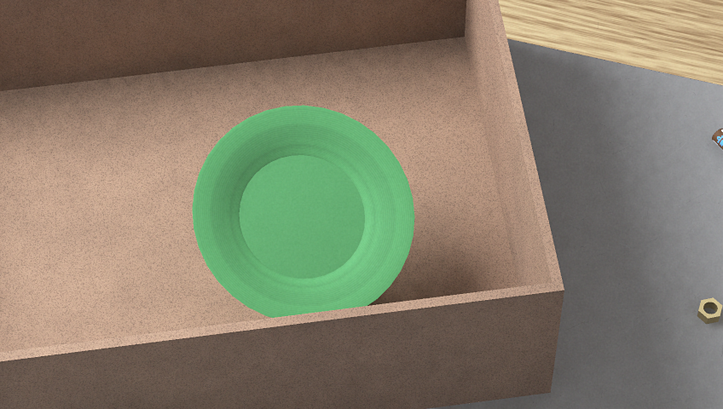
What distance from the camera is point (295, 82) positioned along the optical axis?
7.105 ft

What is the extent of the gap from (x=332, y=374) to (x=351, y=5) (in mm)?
398

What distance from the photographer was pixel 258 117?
197.1 cm

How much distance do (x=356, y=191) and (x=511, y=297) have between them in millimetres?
207

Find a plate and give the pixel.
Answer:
[303,212]

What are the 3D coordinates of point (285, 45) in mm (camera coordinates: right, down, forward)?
(-72, -150, 2166)

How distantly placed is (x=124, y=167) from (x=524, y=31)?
46.27 inches

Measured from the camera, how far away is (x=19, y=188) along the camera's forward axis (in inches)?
82.65

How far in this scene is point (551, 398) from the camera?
6.498ft

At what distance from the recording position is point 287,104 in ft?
7.058

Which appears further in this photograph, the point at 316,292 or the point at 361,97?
the point at 361,97

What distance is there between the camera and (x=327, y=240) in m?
1.967

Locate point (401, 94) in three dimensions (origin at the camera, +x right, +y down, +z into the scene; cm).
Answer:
(3.8, -10.4, 215.8)

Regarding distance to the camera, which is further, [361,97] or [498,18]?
[361,97]

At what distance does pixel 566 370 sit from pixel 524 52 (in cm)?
34.8

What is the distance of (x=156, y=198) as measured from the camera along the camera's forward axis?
2093 mm

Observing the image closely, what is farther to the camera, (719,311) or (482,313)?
(719,311)

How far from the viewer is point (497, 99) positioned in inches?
79.78
